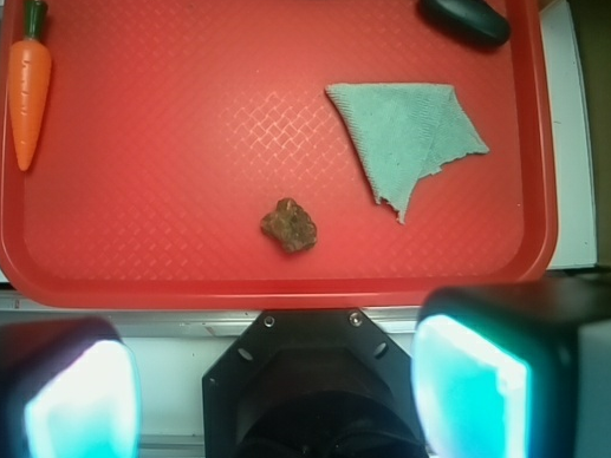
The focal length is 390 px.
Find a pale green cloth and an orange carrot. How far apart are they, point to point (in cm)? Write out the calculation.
Pale green cloth: pixel (410, 137), depth ≈ 28.2 cm
Orange carrot: pixel (26, 85), depth ≈ 26.9 cm
Offset across the image ≈ 27.9 cm
Depth offset = 28.2 − 26.9 = 1.3 cm
Distance = √(offset across the image² + depth offset²) = √(27.9² + 1.3²) = 27.9 cm
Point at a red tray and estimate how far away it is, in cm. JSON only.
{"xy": [155, 273], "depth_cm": 28.0}
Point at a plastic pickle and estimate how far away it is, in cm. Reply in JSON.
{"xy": [462, 13], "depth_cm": 27.5}
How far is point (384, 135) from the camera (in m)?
0.281
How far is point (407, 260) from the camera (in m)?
0.283
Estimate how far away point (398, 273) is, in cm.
28.3
